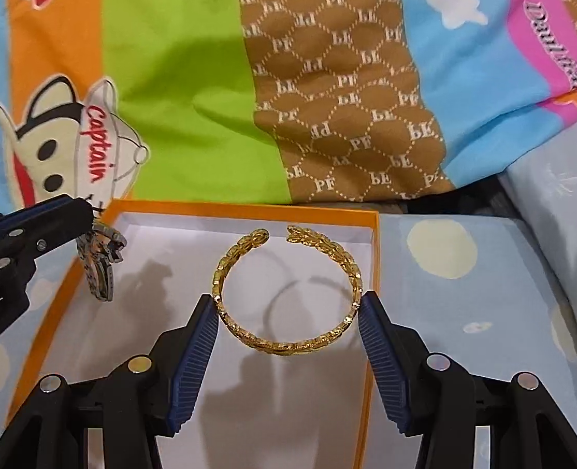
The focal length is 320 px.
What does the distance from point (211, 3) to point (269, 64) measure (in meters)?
0.080

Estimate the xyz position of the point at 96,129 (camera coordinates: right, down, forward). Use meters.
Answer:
(-0.203, -0.109, 0.282)

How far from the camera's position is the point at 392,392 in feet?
0.245

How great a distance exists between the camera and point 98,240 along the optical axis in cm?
15.0

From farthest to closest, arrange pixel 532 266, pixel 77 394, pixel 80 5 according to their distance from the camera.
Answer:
1. pixel 80 5
2. pixel 532 266
3. pixel 77 394

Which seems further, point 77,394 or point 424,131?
point 424,131

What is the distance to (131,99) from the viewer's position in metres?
0.263

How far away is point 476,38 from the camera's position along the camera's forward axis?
222 mm

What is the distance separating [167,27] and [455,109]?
25.4cm

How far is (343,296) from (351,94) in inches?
5.95

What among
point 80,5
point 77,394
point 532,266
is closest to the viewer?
point 77,394

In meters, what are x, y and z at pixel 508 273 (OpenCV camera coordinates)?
(0.151, 0.028, 0.183)

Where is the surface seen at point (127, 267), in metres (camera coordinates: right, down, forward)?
(-0.122, 0.026, 0.223)

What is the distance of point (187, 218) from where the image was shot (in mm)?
230

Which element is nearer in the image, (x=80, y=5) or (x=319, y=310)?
(x=319, y=310)

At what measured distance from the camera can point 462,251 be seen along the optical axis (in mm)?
200

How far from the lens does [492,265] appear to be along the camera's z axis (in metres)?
0.189

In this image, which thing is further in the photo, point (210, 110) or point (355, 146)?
point (210, 110)

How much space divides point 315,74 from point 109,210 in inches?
8.07

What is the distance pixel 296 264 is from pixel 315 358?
6.4 centimetres

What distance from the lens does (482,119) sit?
0.664ft

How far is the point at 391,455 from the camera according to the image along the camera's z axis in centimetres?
12.9

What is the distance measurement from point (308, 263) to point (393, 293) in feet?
0.188
